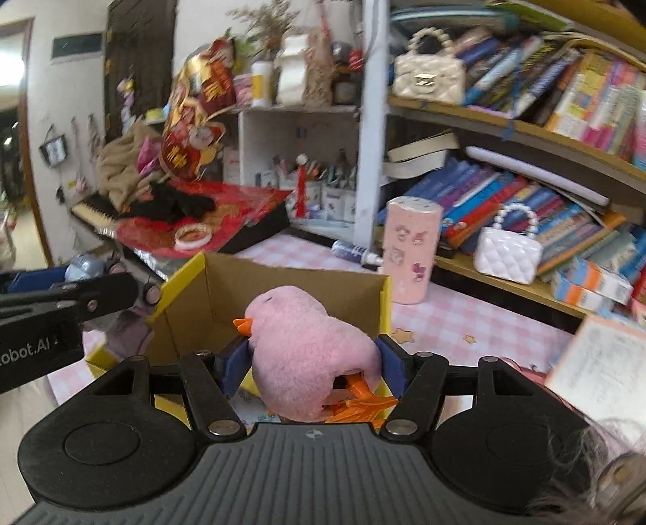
Question: Give the pixel coordinates of the pink plush chick. (Use N/A if it's out of view.)
Answer: (303, 347)

Question: Find out if the pink checked tablecloth at (452, 319) is farther than 0.26 meters from the camera
Return a boolean. (Use N/A if it's out of view.)
Answer: true

Question: Camera distance of the pink cylinder? Roughly is fine. (Use N/A if it's out of view.)
Answer: about 0.46 meters

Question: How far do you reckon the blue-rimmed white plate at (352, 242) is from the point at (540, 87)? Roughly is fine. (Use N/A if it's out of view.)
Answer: N/A

